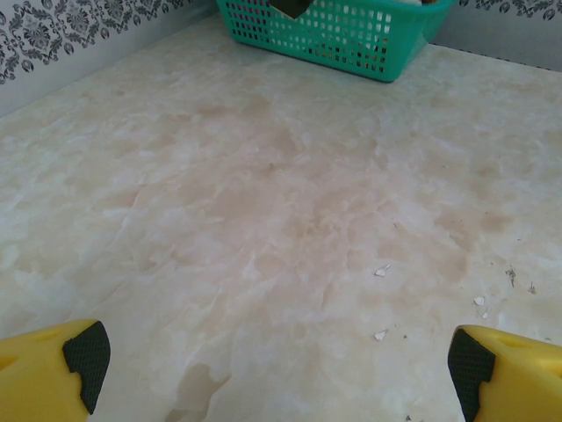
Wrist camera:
Q: I want to know how far the spot at (388, 160) is from the camera. Answer in mm. Number only.
A: 359
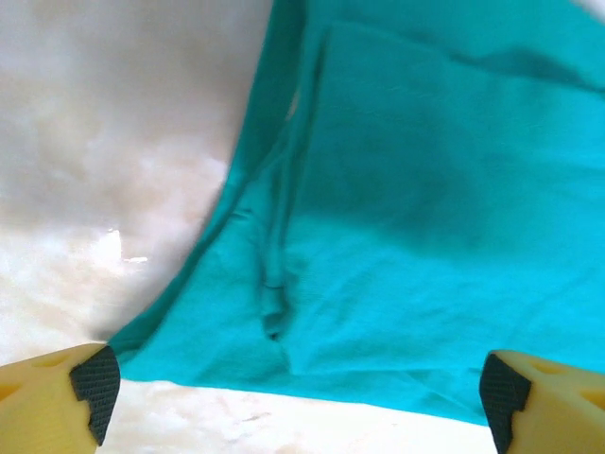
Q: I want to know how far the spot at (142, 396) is from the camera. Answer in mm. Number only.
A: 150
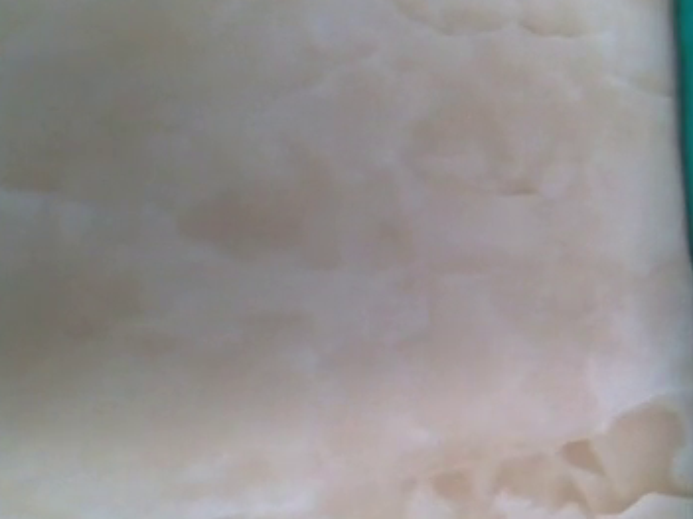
Q: I want to know how far the spot at (468, 285) is from the camera. Answer in mm. Number only.
A: 187
